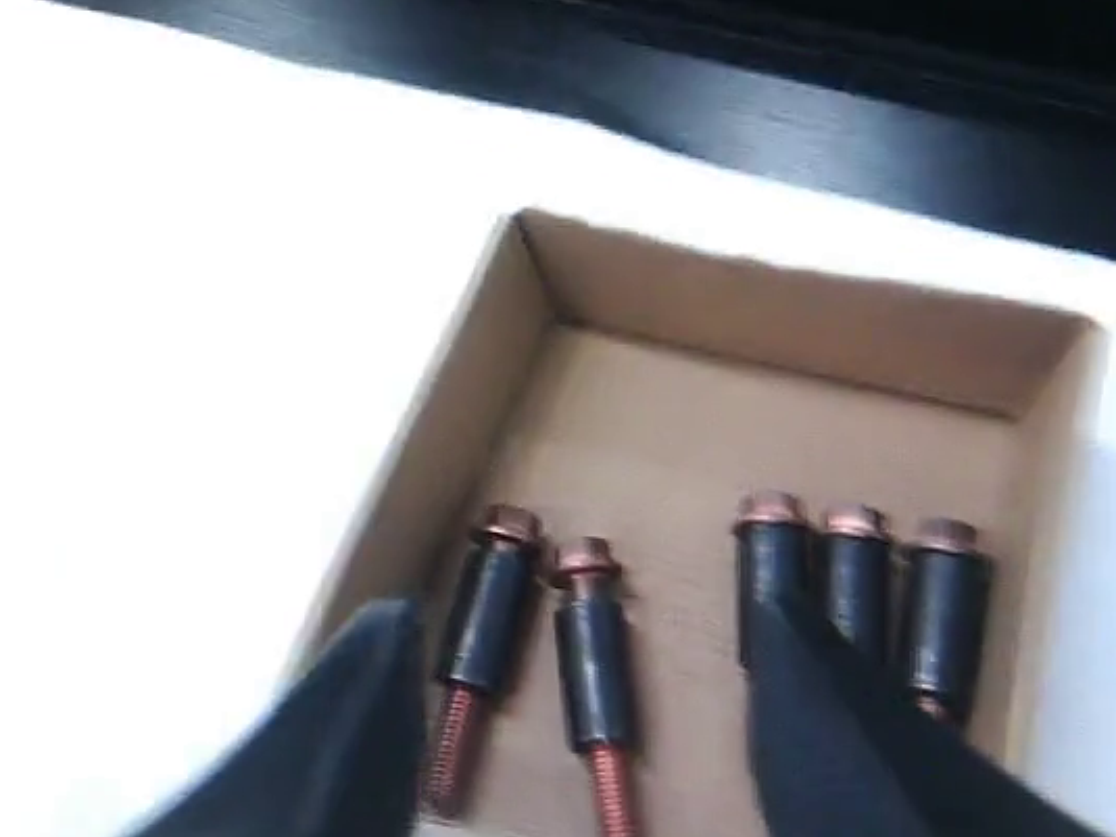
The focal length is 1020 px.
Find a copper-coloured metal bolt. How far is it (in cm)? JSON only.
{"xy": [595, 685], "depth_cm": 22.3}
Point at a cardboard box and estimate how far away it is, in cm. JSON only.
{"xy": [622, 380], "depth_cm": 26.2}
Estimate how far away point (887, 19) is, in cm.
30.1
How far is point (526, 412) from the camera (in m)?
0.261
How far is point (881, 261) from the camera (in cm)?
26.2
